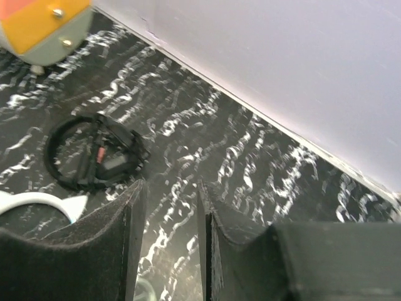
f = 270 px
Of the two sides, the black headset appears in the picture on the left.
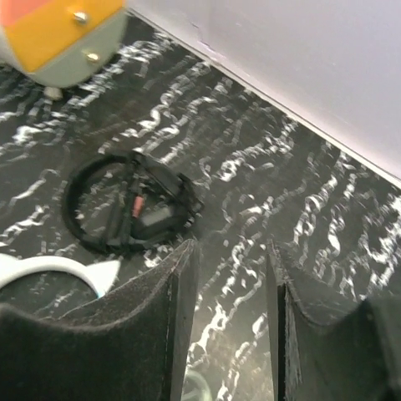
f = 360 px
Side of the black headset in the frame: left.
